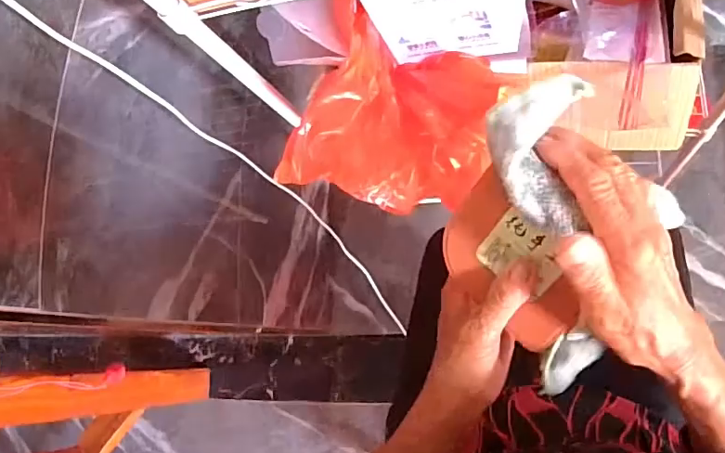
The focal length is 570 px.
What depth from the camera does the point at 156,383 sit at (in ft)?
3.482

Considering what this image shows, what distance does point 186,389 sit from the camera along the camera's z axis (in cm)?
120.9

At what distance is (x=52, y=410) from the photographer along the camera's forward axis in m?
0.852

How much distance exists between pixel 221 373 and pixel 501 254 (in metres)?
1.122

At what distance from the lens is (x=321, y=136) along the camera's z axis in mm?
529

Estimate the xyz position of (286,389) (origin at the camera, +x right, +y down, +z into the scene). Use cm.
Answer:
(-18.1, 36.4, 126.0)

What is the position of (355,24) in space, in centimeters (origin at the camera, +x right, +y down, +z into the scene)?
(-1.2, -19.0, 51.7)

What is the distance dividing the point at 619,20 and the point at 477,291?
0.419m

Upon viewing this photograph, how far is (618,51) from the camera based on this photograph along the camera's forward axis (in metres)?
0.536

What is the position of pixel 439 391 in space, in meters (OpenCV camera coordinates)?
(0.049, 0.107, 0.358)

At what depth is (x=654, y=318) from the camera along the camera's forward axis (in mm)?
273

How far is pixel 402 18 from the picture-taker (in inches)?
20.68

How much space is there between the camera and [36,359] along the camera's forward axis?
1462 mm

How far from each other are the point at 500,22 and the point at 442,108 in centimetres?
10.2

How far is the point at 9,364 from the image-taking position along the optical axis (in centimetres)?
153.3
